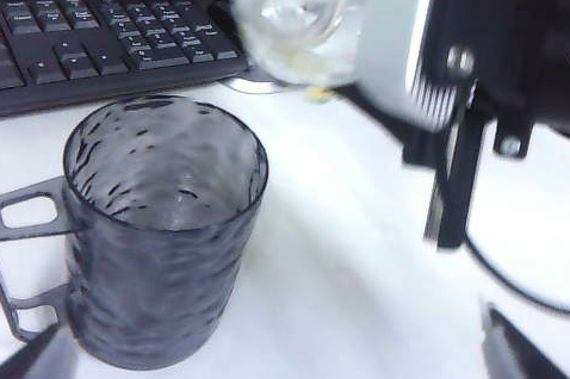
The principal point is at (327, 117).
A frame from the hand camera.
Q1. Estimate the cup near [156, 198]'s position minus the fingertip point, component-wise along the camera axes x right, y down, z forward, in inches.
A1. [-2.3, -0.2, 4.9]

